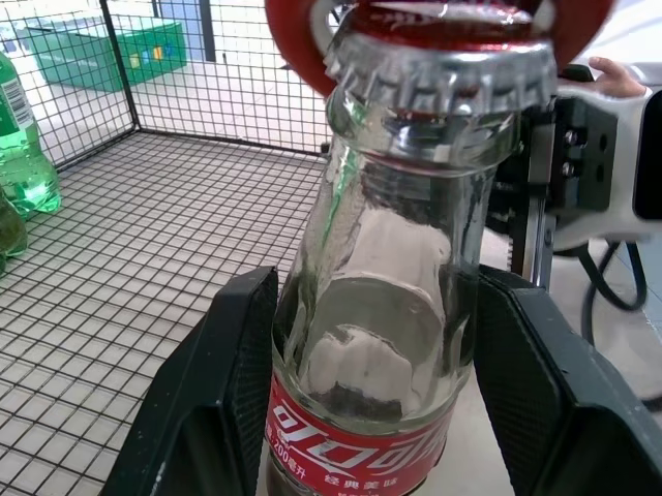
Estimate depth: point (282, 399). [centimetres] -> 9.3
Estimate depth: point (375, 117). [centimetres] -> 6.5
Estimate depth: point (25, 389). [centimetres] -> 19.6
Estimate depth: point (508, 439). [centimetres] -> 7.8
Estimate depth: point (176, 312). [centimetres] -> 24.3
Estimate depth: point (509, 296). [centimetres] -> 8.0
